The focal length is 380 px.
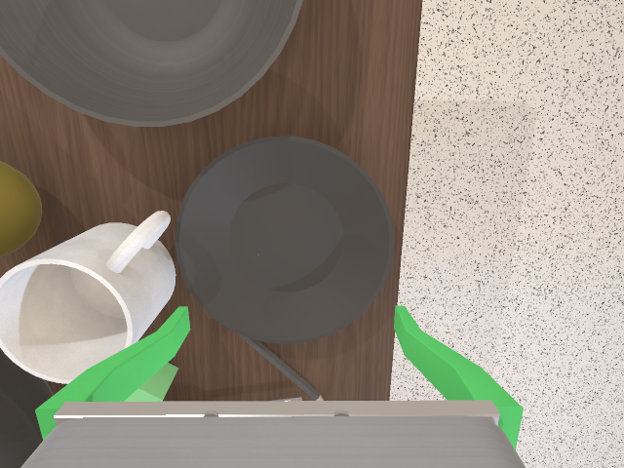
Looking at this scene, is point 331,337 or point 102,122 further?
point 331,337

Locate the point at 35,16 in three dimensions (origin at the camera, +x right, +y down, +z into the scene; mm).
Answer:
(-160, -126, 220)

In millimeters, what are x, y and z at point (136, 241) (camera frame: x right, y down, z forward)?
(-100, 4, 217)

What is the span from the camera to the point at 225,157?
24.7cm

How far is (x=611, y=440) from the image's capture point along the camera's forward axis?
1.150m

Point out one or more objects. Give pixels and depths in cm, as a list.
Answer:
- pencil (283, 368): 31.1 cm
- mug (78, 308): 28.4 cm
- plate (284, 240): 28.4 cm

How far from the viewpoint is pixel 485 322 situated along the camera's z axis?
3.364 ft

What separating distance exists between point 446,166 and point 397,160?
2.266 feet

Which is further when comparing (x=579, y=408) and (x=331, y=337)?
(x=579, y=408)

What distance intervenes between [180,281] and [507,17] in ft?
2.939

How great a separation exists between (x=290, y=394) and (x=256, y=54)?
0.266 m

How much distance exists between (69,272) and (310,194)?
0.191 m

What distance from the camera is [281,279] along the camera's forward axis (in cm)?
29.3

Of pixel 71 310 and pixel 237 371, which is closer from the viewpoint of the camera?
pixel 71 310

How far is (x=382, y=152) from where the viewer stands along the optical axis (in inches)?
10.70

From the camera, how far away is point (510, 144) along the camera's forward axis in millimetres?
894

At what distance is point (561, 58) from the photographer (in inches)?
33.21

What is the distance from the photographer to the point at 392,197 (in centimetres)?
28.1
